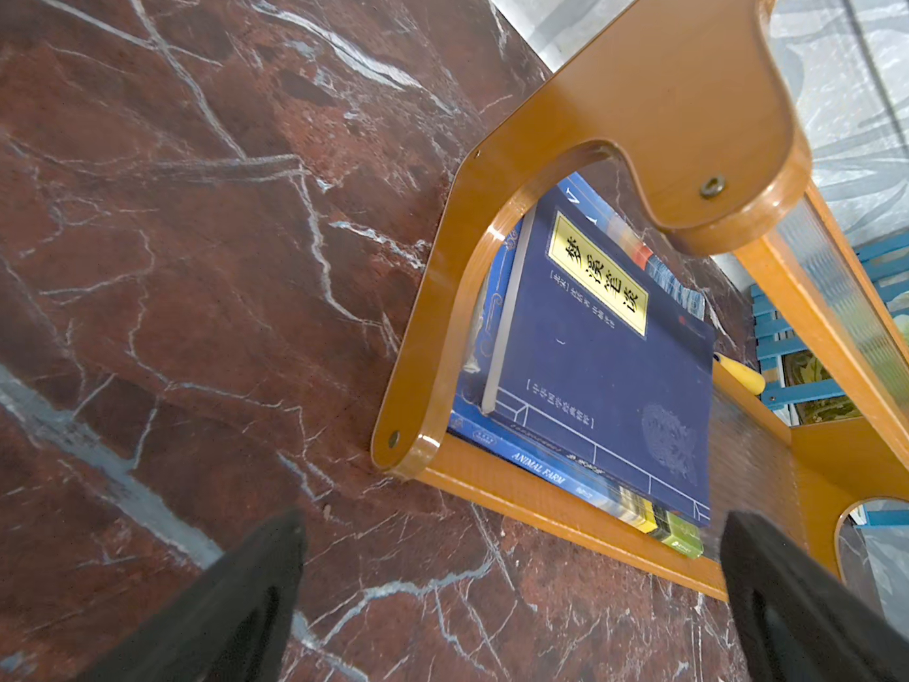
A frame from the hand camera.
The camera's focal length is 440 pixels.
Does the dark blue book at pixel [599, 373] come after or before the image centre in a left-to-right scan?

After.

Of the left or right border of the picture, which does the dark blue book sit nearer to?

Right.

